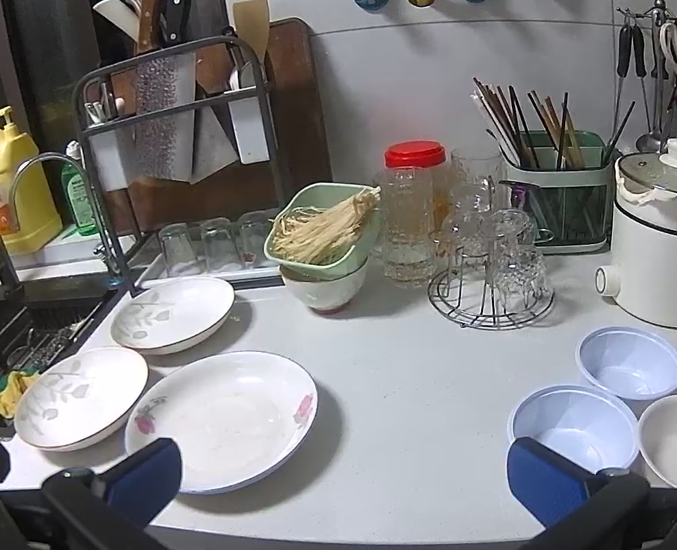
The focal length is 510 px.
Ranking the spot at (585,262) and the leaf-patterned plate at (82,399) by distance from the camera, which comes out farther? Answer "none" if you can't see it.
Answer:
the spot at (585,262)
What's the camera's distance to the rose-patterned plate at (228,422)? Answer "none" if you can't see it.
Answer:
It's about 49.8 centimetres away.
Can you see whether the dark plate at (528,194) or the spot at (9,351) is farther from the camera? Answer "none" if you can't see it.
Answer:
none
Distance of the spot at (463,262) relative to the spot at (497,312)?
Answer:
Roughly 9.7 centimetres in a straight line.
